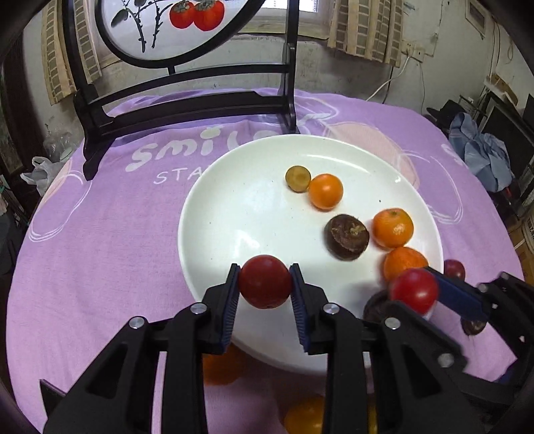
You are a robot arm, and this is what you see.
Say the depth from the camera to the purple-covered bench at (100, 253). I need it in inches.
around 6.7 in
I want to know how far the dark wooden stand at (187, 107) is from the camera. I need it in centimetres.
around 27.2 cm
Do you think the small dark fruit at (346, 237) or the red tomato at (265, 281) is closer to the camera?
the red tomato
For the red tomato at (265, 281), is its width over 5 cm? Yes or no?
no
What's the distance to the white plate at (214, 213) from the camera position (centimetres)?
around 19.3 cm
